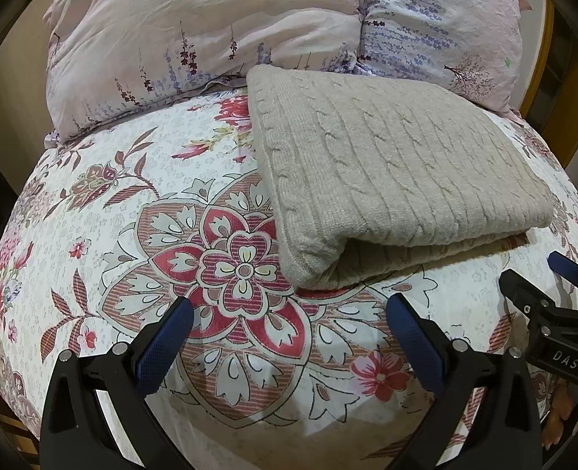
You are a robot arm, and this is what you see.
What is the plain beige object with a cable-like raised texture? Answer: It looks like a pillow or cushion in a beige knit-style cover.
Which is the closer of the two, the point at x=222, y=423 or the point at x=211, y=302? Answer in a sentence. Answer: The point at x=222, y=423 is closest.
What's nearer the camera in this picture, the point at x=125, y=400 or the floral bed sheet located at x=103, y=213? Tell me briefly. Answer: the point at x=125, y=400
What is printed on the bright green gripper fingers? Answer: The gripper fingers are black, not bright green, and no print is visible on them.
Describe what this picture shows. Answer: A robot gripper's black fingers reach over a bed with a floral sheet, where a beige cushion lies in front of two patterned pillows, and another black mechanical part is at the right edge.
